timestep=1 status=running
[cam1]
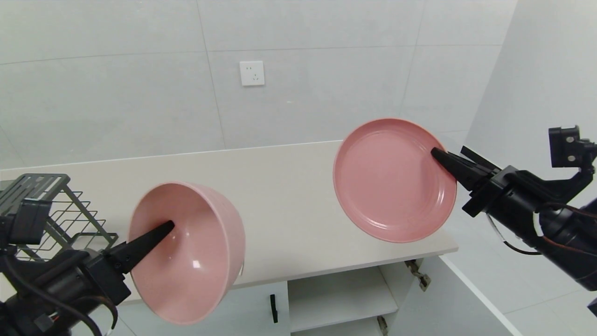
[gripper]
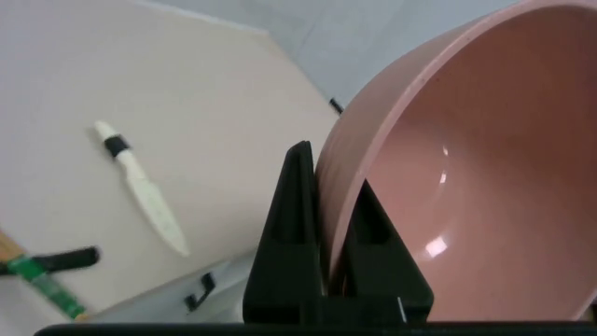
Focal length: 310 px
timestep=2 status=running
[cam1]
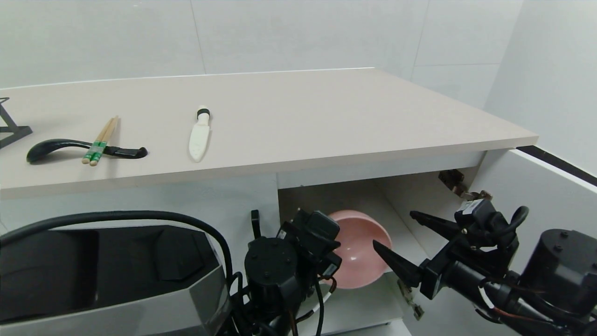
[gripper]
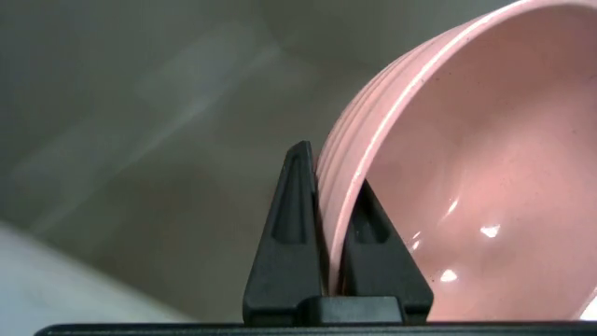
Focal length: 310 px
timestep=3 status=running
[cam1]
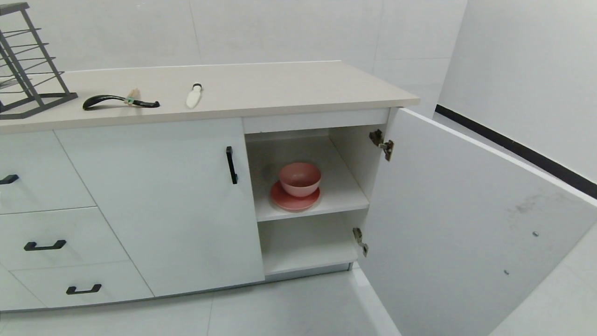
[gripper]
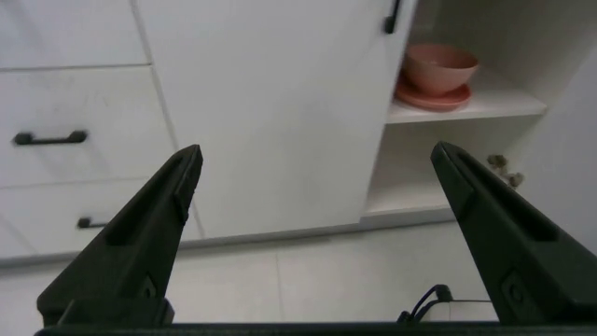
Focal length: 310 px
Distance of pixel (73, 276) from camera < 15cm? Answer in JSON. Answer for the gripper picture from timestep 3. {"value": true}
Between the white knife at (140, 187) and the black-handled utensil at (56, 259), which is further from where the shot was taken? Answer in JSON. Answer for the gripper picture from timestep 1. {"value": "white knife"}
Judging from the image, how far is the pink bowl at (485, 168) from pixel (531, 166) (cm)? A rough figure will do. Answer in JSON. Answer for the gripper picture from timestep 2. {"value_cm": 2}
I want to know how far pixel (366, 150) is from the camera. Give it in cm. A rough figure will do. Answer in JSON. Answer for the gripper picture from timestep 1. {"value_cm": 7}
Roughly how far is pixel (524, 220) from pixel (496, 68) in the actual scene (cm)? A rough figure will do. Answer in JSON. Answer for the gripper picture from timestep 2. {"value_cm": 8}
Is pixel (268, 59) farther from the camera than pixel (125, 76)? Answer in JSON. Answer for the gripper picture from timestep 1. {"value": true}
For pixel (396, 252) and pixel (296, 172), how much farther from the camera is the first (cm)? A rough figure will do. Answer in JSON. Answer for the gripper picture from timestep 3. {"value_cm": 20}
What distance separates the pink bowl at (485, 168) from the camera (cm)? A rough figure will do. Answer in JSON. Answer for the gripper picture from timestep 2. {"value_cm": 15}
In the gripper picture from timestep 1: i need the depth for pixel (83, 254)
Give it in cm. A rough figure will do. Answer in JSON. {"value_cm": 27}
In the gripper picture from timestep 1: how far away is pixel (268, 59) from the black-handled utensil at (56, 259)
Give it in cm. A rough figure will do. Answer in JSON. {"value_cm": 69}
